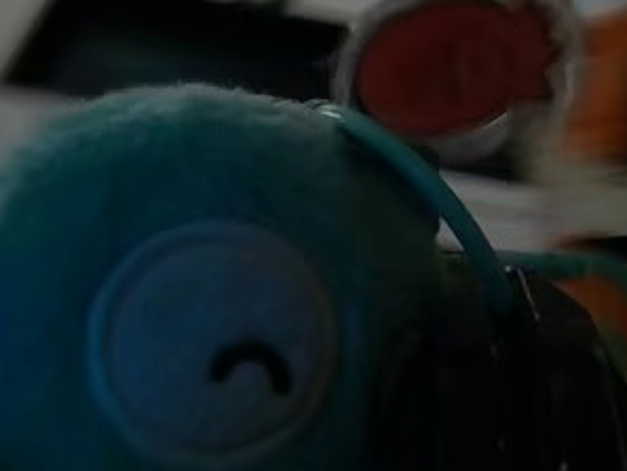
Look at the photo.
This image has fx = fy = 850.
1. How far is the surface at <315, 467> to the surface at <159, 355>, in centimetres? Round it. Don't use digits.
two centimetres
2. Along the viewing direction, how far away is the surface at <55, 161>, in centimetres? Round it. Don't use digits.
ten centimetres
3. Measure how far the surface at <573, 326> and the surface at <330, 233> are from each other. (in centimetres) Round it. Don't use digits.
three centimetres
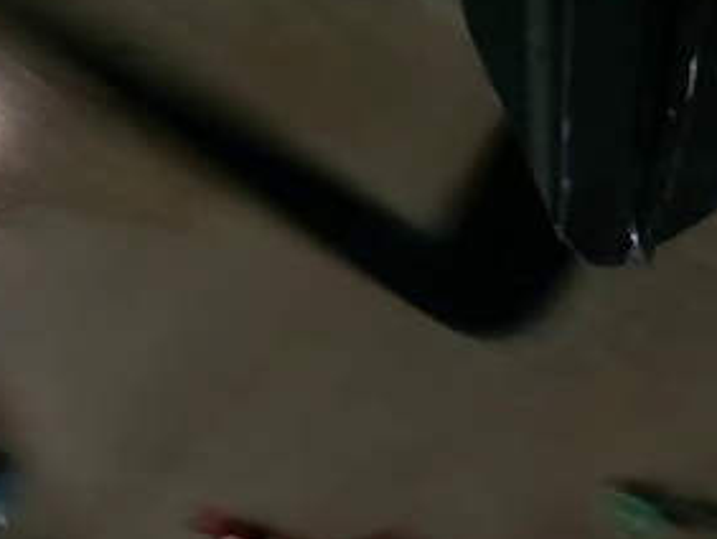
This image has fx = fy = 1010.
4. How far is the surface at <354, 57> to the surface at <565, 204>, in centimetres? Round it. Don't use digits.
fourteen centimetres
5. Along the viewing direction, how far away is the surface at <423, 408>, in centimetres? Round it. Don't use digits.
thirty-six centimetres
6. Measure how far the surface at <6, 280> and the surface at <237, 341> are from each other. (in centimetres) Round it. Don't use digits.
seven centimetres
